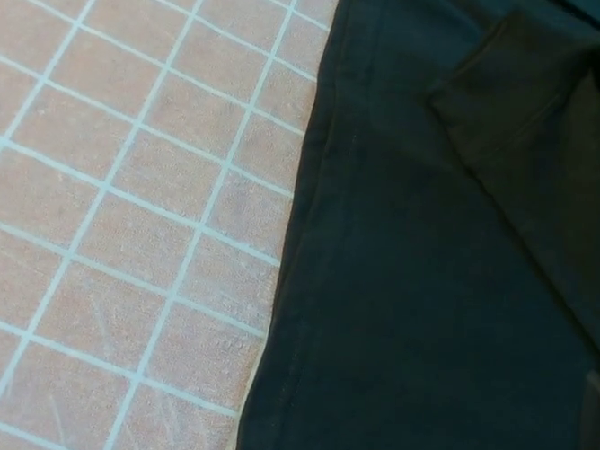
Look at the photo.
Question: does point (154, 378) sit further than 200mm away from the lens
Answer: Yes.

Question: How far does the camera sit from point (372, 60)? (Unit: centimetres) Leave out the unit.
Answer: 47.9

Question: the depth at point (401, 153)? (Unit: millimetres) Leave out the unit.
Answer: 456

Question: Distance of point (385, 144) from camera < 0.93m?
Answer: Yes.

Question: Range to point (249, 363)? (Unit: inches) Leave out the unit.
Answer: 14.7

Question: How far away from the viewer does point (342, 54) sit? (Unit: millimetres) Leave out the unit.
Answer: 473

